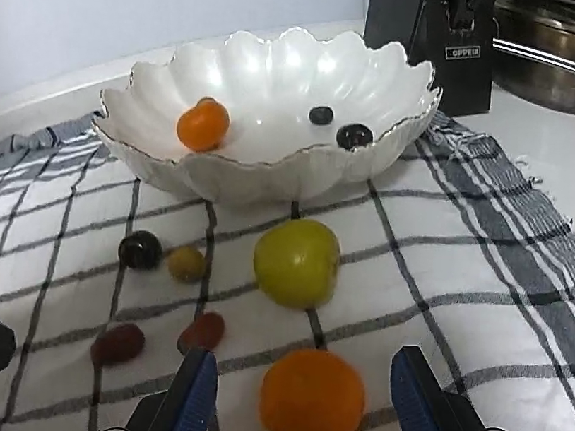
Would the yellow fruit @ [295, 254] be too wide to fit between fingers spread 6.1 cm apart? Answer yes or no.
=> no
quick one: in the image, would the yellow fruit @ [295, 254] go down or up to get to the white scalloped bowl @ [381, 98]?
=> up
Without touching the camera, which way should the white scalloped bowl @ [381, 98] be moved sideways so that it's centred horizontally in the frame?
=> left
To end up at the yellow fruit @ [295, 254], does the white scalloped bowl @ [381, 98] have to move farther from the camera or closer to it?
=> closer
